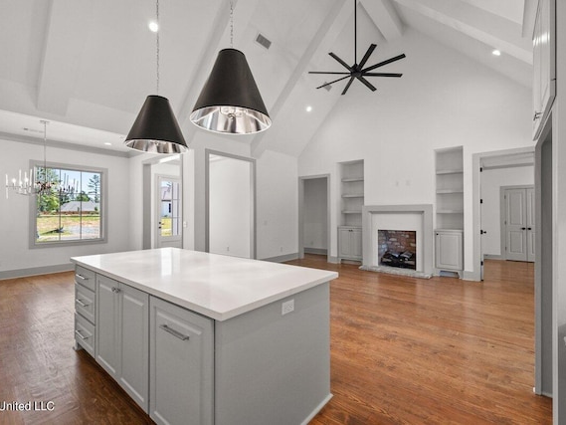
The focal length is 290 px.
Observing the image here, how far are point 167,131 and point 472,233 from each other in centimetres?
534

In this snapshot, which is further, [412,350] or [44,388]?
[412,350]

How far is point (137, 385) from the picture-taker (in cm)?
174

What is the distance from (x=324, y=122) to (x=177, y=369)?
22.0 feet

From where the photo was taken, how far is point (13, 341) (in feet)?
9.39

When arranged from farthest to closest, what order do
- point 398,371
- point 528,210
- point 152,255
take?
1. point 528,210
2. point 152,255
3. point 398,371

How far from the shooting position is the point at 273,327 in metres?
1.50

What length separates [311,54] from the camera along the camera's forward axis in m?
5.42

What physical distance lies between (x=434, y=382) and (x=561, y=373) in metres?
1.06

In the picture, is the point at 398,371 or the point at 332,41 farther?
the point at 332,41

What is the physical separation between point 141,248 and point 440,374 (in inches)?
264

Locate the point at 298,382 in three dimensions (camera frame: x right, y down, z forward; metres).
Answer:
(0.09, 0.99, 1.67)

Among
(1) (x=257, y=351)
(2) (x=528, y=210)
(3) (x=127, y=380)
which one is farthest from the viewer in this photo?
(2) (x=528, y=210)

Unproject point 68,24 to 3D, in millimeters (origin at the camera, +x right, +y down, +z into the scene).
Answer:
(-2524, -2209, 3389)

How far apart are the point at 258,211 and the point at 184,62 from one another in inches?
135

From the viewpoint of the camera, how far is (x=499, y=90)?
4885 millimetres

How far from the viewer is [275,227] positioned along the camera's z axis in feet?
23.6

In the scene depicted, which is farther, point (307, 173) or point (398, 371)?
point (307, 173)

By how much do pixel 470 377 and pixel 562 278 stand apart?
1405 mm

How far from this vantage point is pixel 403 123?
5.98 metres

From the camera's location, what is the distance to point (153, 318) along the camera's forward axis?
1.59m

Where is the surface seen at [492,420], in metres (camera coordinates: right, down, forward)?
(1.28, 1.26, 1.73)

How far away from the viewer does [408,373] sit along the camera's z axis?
7.34 ft
